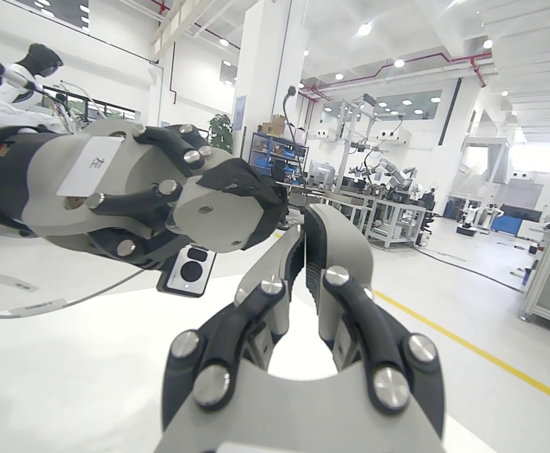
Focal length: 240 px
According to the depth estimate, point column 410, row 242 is 4.2 m from the camera.
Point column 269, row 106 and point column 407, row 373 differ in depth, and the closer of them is point column 407, row 373.
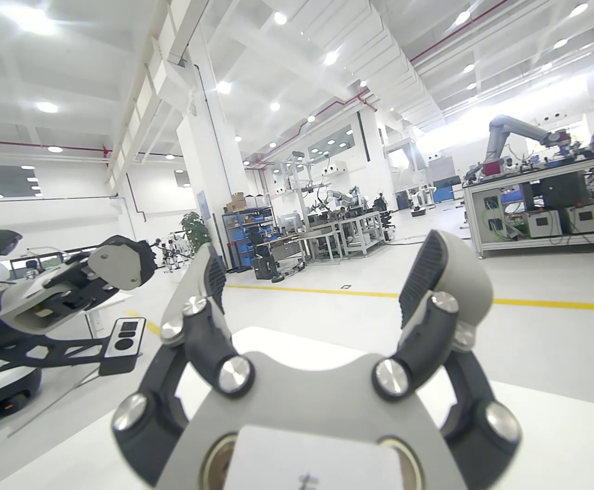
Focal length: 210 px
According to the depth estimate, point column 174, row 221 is 6.7 m from the camera.
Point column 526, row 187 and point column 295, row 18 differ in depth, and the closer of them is point column 526, row 187.
